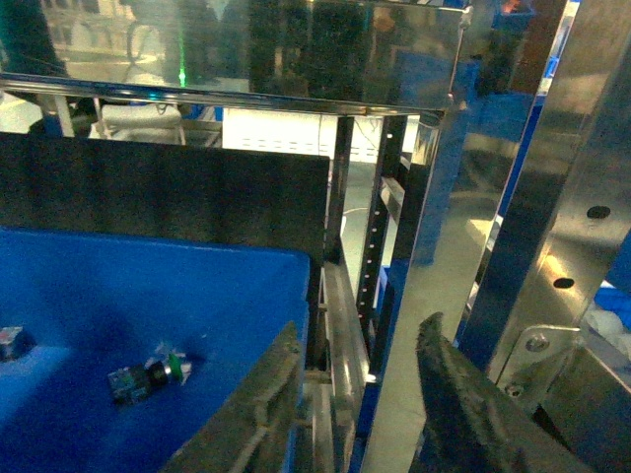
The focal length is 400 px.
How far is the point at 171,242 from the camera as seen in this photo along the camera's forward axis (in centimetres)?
45.5

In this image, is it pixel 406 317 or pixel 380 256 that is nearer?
pixel 406 317

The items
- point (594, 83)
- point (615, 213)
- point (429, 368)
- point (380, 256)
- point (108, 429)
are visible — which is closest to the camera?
point (429, 368)

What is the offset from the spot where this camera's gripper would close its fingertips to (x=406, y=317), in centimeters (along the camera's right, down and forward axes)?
(3.6, 1.8, 11.2)

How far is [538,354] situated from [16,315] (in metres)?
0.583

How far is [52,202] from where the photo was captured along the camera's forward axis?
45.8 centimetres

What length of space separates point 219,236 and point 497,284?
309 mm

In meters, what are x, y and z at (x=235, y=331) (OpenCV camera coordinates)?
(-0.108, 0.110, 0.489)

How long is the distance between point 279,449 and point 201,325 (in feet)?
1.432

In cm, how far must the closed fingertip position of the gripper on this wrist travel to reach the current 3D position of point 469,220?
10.8

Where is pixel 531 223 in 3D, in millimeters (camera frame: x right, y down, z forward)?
(127, -12, 239)

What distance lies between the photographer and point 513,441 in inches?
2.46

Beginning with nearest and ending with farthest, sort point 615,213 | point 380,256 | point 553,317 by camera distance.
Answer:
point 615,213 < point 553,317 < point 380,256

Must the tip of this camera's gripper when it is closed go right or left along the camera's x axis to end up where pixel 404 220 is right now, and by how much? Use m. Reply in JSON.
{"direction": "right", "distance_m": 0.033}

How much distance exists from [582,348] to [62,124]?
0.959 metres

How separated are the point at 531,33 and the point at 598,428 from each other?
243mm

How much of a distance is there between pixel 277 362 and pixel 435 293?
0.141m

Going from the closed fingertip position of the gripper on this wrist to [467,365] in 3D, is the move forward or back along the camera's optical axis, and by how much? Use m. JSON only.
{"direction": "back", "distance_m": 0.021}

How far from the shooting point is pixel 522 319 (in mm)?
257

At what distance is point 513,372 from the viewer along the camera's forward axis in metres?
0.282

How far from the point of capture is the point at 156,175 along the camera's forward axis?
0.443 m

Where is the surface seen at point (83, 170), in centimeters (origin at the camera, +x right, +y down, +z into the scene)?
(-27.0, -8.1, 44.4)

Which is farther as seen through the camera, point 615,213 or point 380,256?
point 380,256

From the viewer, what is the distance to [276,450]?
0.079 m

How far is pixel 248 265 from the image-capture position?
1.492 feet

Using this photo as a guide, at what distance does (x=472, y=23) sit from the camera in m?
0.142

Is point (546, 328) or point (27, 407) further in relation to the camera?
point (27, 407)
